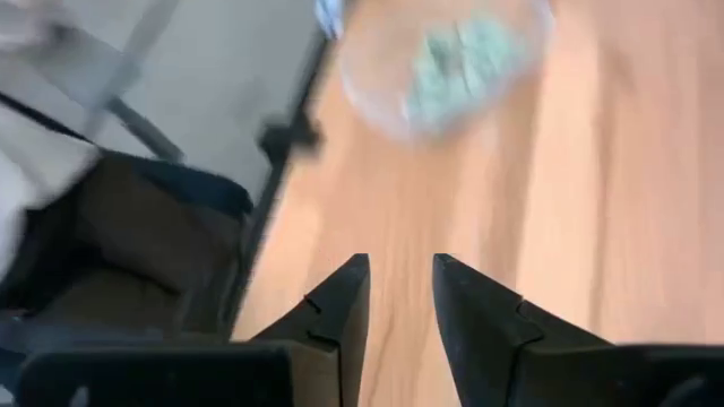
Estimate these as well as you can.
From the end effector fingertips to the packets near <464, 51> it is 9.7 inches.
